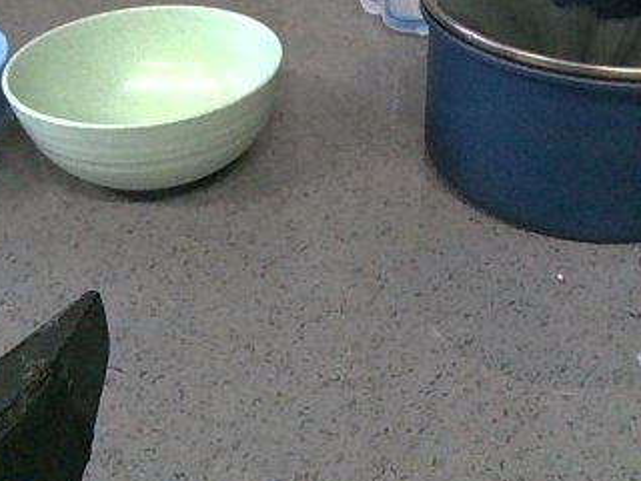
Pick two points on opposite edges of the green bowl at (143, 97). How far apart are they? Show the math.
Physical span ≈ 12.5 cm
Edge pixels: (9, 98), (273, 98)
Span in the image = 273 − 9 = 264 px
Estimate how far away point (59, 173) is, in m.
0.41
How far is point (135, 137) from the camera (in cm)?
34.3
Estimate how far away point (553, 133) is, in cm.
33.2
